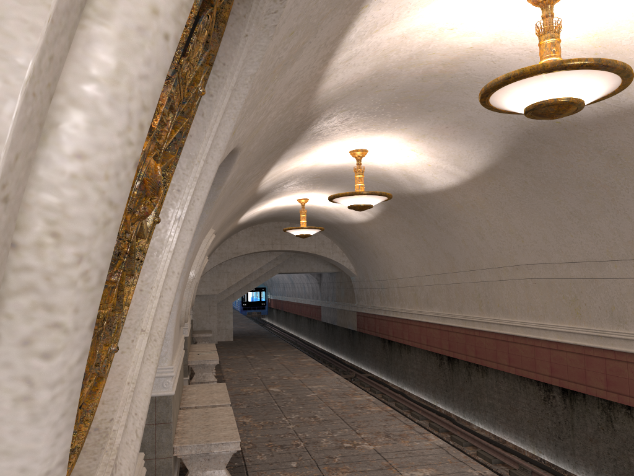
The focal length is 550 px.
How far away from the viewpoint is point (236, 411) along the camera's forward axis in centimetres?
853

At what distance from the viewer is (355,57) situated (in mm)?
4217

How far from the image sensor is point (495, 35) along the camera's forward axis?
4691mm

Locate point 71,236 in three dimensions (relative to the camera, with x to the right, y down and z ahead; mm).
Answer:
(-127, -1, 284)

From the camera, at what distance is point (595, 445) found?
774 cm

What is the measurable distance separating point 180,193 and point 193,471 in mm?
4497

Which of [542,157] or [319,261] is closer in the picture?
[542,157]

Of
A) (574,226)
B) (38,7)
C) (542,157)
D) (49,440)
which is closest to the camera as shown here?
(38,7)

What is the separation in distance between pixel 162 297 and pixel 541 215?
7.55 m

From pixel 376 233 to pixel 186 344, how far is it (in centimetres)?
585

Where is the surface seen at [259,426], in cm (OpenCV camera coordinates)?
(-79, 260, 756)

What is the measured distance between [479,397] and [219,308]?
1112 cm

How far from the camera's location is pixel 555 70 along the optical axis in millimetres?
3469

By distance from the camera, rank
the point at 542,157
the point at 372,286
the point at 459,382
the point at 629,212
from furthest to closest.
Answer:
the point at 372,286 > the point at 459,382 > the point at 542,157 > the point at 629,212

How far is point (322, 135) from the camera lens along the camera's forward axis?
278 inches

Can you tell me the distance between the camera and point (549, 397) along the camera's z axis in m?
8.75

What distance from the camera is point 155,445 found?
4.86 metres

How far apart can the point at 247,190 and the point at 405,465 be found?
4222 millimetres

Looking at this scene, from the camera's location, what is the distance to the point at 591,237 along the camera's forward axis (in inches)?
284

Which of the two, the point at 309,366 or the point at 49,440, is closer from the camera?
the point at 49,440

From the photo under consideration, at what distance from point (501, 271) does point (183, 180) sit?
30.0 feet

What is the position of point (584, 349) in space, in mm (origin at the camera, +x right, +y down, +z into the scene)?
(3799, 1589, 7808)

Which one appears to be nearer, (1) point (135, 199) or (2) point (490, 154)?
(1) point (135, 199)
